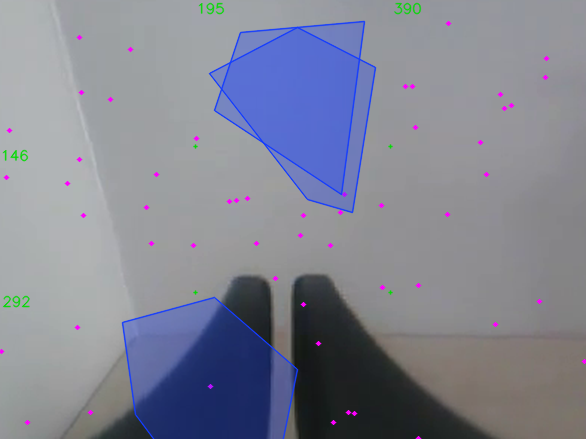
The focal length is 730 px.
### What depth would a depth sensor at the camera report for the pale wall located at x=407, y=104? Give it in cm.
About 65.5 cm.

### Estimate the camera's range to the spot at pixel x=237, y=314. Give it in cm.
About 9.9 cm.

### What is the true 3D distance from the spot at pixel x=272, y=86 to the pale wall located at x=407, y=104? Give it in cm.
About 12.4 cm.

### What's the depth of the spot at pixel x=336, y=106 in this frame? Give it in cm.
About 66.9 cm.

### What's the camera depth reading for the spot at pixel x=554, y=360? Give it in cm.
About 70.6 cm.

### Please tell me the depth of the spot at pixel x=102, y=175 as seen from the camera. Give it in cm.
About 75.6 cm.

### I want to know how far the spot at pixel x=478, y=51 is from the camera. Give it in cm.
About 62.0 cm.

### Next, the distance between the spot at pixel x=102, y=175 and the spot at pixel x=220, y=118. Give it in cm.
About 15.0 cm.

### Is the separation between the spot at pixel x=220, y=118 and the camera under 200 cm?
Yes.

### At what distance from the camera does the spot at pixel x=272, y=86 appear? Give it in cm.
About 67.3 cm.

